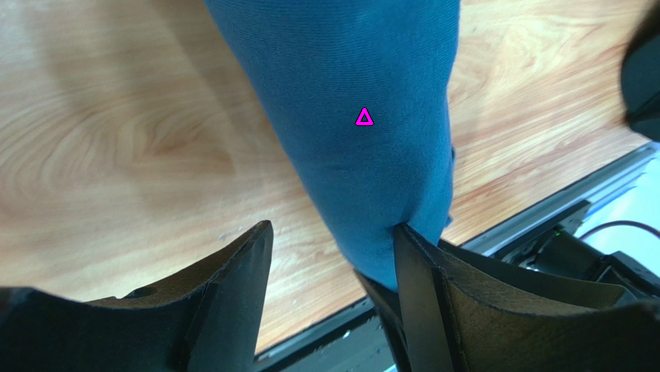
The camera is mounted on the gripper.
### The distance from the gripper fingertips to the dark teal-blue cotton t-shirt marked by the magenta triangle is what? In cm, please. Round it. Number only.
6

